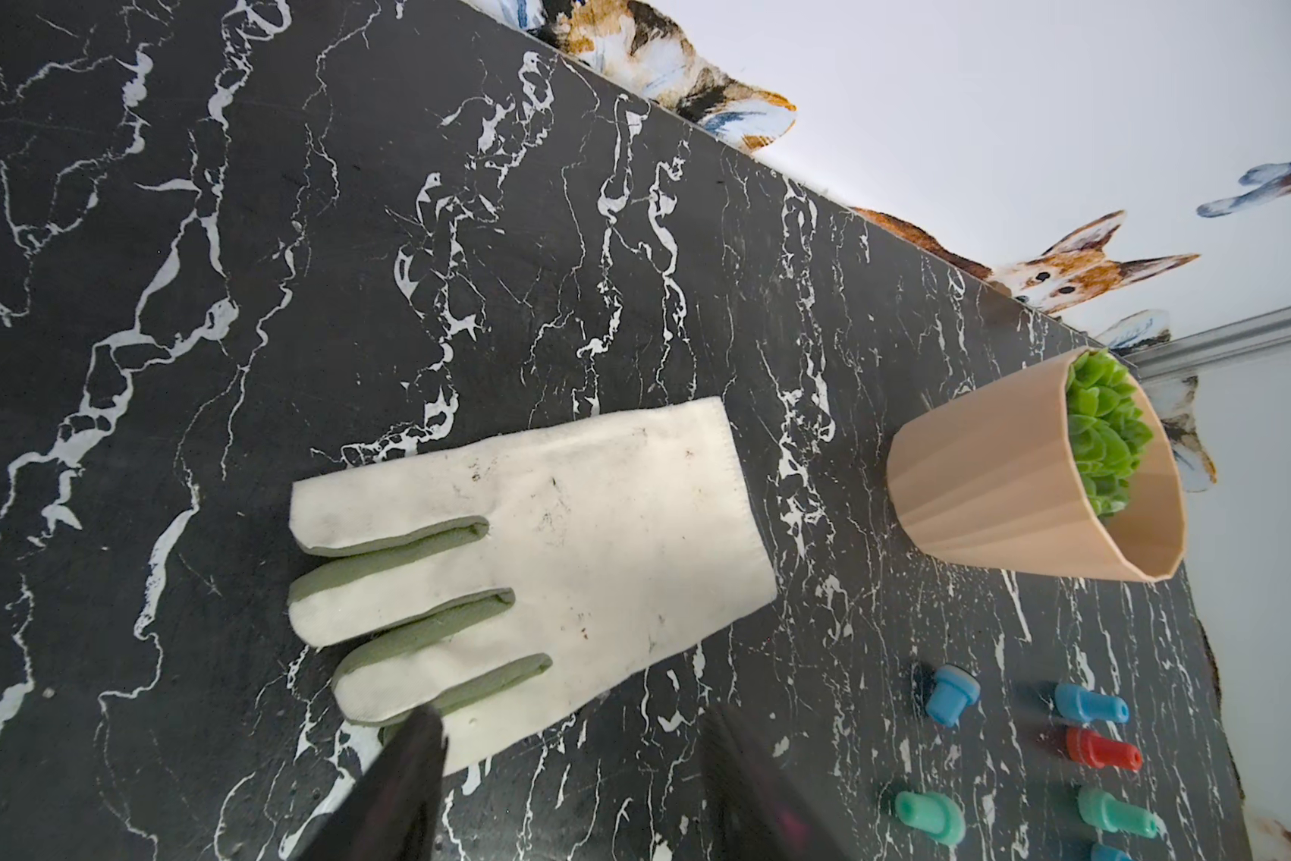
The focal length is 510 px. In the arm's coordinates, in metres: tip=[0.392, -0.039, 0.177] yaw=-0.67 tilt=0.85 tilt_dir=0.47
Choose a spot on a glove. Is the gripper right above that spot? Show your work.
Glove: at (545, 557)
Spot straight below the gripper: (433, 657)
Error right in the image ~ 0.054 m
Error up in the image ~ 0.043 m
Image right, in the arm's axes = (cos(yaw), sin(yaw)) = (cos(-0.67), sin(-0.67)) = (0.784, -0.621)
Image up, in the arm's axes = (-sin(yaw), cos(yaw)) = (0.621, 0.784)
Move = error right * image right + error up * image up = 0.054 * (0.784, -0.621) + 0.043 * (0.621, 0.784) = (0.069, 0.000) m
New position = tip + move = (0.392, -0.039) + (0.069, 0.000) = (0.461, -0.039) m
Distance to move = sqrt(0.069**2 + 0.000**2) = 0.069 m
Lined up (within 0.02 m)? 0.069 >= 0.02, so no
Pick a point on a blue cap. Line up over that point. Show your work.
Blue cap: at (955, 687)
Spot straight below the gripper: (433, 657)
Error right in the image ~ 0.360 m
Error up in the image ~ -0.034 m
Image right, in the arm's axes = (cos(yaw), sin(yaw)) = (cos(-0.67), sin(-0.67)) = (0.784, -0.621)
Image up, in the arm's axes = (-sin(yaw), cos(yaw)) = (0.621, 0.784)
Move = error right * image right + error up * image up = 0.360 * (0.784, -0.621) + (-0.034) * (0.621, 0.784) = (0.261, -0.250) m
New position = tip + move = (0.392, -0.039) + (0.261, -0.250) = (0.653, -0.289) m
Distance to move = sqrt(0.261**2 + (-0.250)**2) = 0.361 m
Lined up before the move (within 0.02 m)? 0.361 >= 0.02, so no
